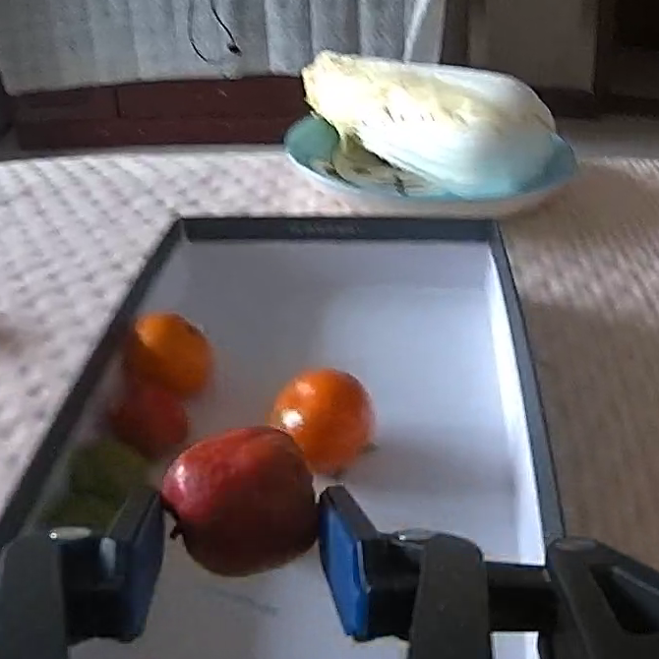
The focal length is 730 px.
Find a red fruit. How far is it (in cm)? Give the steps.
Pixel: (238, 494)
Edges: (178, 531), (310, 471)
Apparent size = sqrt((310 - 178)^2 + (531 - 471)^2) = 145 px
Actual size: about 2.7 cm
Depth = focal length * actual size / apparent size = 730 * 2.7 / 145 = 13.6 cm
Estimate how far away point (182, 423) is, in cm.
29.1
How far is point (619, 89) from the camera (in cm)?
214.3
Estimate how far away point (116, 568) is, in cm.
9.5
